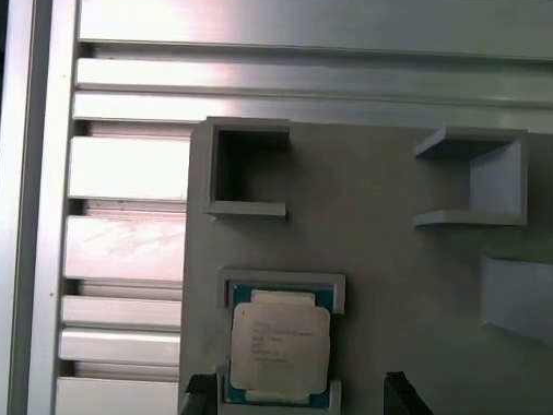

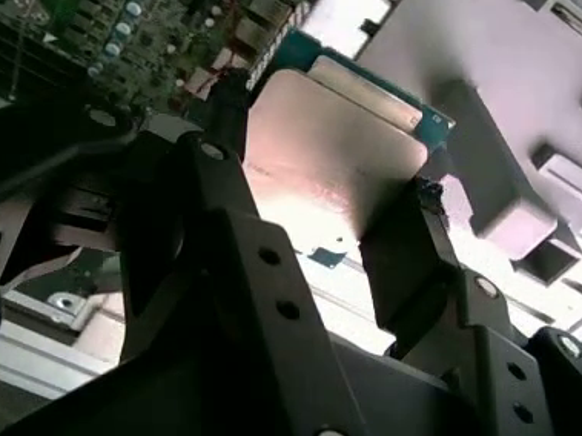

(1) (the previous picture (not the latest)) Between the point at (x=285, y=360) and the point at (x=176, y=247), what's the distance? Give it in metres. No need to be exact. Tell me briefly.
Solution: About 0.08 meters apart.
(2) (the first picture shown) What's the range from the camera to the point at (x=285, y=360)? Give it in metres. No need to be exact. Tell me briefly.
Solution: Depth: 0.19 meters.
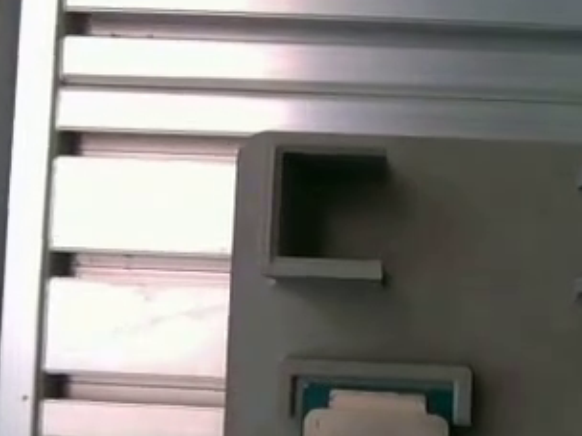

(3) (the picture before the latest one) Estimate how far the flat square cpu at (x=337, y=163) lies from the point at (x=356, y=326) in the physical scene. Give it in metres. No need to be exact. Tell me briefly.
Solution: Approximately 0.40 meters.
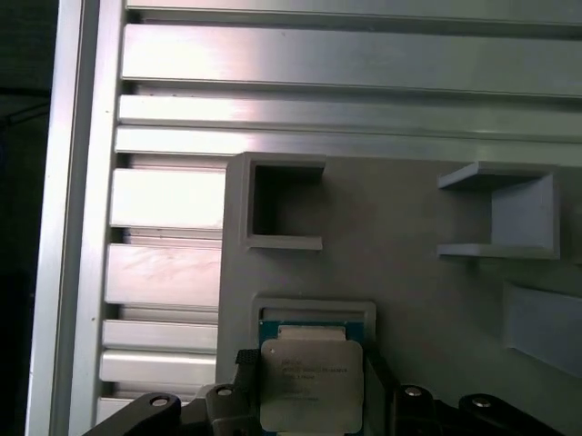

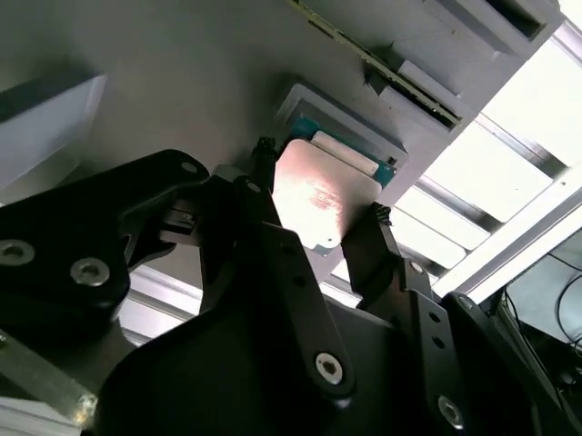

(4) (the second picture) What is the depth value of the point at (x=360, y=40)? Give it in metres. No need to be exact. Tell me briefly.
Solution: 0.38 meters or so.
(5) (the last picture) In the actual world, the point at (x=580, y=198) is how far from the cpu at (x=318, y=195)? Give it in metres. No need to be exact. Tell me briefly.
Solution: 0.14 meters
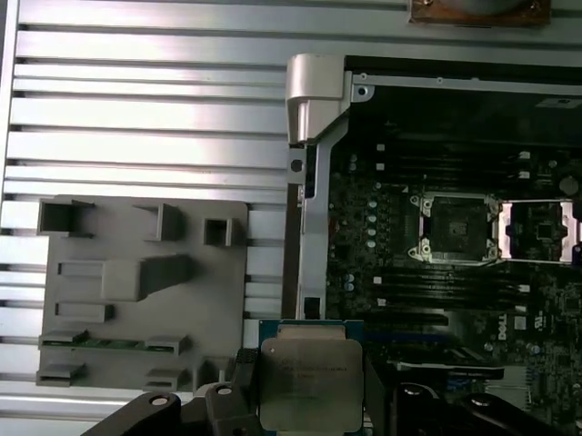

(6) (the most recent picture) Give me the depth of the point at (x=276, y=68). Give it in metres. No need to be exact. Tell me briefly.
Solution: About 0.41 meters from the camera.
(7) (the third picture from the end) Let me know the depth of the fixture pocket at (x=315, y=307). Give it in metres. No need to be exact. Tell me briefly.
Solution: Approximately 0.17 meters.
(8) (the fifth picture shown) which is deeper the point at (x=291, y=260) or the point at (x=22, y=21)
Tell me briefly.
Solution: The point at (x=22, y=21) lies farther out.
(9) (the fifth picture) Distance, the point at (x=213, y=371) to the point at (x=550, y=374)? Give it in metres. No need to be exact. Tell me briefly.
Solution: Somewhere around 2.05 meters.
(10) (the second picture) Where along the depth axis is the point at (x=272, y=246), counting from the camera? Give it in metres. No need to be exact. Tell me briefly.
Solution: Roughly 0.09 meters from the viewpoint.
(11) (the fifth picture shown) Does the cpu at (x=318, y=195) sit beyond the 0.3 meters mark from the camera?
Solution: no
